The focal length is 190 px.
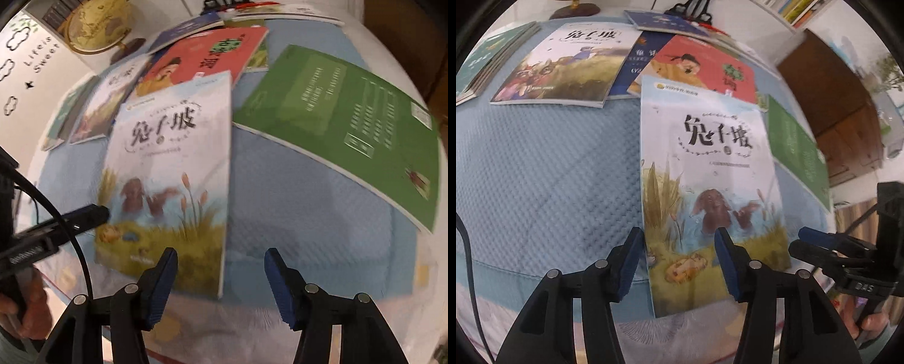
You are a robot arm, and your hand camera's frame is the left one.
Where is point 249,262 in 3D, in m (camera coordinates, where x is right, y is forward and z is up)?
(0.019, 0.127, -0.058)

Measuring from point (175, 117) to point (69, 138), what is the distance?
33.1cm

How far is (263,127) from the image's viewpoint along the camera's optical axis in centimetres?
15.3

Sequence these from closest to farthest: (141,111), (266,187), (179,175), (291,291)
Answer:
(291,291)
(266,187)
(179,175)
(141,111)

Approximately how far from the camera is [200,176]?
16.0cm

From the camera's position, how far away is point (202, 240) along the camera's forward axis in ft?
0.47

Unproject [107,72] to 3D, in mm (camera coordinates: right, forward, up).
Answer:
(-318, 382, 319)

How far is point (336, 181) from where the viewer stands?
0.396 ft

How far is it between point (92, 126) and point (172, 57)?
185 mm

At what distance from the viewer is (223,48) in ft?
0.70

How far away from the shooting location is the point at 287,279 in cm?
7.3

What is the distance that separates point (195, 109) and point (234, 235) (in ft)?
0.43

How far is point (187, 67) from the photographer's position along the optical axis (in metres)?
0.22

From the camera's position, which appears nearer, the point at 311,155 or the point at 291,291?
the point at 291,291

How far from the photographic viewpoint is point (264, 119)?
15.6 centimetres

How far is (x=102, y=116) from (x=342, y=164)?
34.6cm

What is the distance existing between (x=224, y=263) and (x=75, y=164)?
312 mm

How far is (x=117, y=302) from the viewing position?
5.6cm

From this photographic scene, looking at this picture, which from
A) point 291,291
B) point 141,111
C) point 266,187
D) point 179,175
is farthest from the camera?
point 141,111

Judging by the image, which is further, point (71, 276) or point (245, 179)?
point (71, 276)

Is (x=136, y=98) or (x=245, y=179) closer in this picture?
(x=245, y=179)

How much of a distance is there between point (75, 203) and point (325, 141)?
12.92 inches

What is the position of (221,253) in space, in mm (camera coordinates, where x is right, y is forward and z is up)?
(-2, 135, -54)
